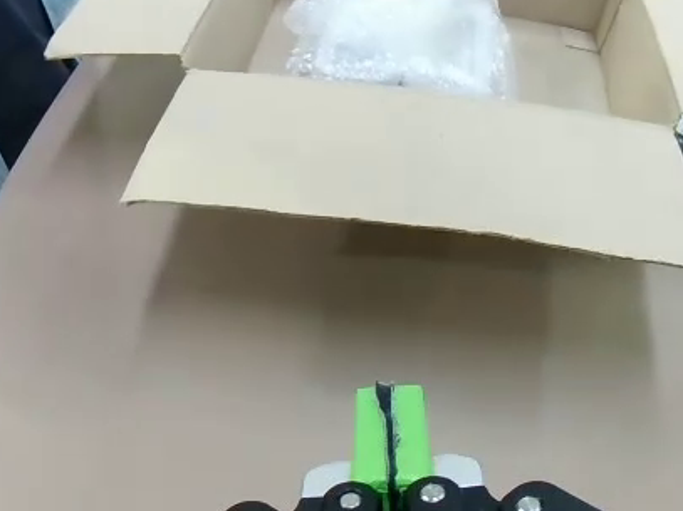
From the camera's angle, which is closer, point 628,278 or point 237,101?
point 237,101

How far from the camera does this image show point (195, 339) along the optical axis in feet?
1.31

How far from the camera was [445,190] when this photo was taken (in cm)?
32.5

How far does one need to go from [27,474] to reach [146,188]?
204 mm

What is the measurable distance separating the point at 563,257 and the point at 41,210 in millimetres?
416

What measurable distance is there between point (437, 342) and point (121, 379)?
212 mm

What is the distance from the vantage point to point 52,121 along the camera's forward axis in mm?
517

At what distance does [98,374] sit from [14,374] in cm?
6.6

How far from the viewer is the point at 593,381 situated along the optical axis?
1.251 feet

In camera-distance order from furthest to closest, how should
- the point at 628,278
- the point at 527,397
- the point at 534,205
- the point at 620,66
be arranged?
the point at 620,66
the point at 628,278
the point at 527,397
the point at 534,205

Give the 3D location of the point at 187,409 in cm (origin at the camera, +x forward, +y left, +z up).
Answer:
(37.1, 9.8, -9.8)

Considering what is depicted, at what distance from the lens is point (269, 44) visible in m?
0.57

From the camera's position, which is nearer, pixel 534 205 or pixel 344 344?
pixel 534 205

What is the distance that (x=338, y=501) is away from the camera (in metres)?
0.10

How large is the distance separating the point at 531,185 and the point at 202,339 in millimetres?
232

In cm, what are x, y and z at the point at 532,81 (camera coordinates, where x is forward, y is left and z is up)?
(54.2, -18.1, 16.5)

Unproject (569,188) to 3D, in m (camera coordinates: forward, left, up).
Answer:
(0.329, -0.130, 0.038)

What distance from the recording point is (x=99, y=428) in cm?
36.1

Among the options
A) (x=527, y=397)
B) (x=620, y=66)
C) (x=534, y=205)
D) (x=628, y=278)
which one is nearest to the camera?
(x=534, y=205)

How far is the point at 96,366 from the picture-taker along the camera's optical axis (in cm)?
38.5

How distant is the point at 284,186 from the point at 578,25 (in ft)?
1.43

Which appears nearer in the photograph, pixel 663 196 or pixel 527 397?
pixel 663 196

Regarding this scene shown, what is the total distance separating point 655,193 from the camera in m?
0.33
